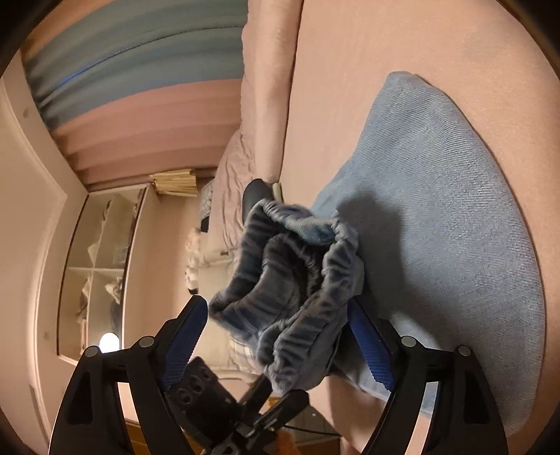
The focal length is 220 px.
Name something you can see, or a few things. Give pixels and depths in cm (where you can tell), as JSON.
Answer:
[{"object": "shelf cabinet", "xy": [102, 265], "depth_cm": 121.4}, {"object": "rumpled waistband", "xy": [298, 280]}]

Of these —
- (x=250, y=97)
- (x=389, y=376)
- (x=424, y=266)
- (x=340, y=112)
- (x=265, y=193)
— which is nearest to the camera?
(x=389, y=376)

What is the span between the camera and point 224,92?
107.5 cm

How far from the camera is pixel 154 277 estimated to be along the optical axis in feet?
4.765

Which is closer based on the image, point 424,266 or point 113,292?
point 424,266

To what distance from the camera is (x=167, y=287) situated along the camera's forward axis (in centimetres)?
145.2

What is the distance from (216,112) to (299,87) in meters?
1.078

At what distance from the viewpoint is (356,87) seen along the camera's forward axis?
0.152 meters

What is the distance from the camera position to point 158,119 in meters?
1.133

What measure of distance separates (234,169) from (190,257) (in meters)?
0.751

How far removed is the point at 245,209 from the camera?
712 millimetres

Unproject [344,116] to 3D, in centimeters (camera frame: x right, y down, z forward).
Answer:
(6.9, -12.9, 19.0)

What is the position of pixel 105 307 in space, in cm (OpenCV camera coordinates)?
(-122.9, 47.5, 112.5)

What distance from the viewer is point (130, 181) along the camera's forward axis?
60.52 inches

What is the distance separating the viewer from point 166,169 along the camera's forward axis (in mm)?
1535

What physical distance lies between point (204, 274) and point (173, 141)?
98.4 cm

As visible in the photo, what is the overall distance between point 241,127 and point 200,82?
0.407 meters

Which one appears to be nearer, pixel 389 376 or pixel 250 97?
pixel 389 376
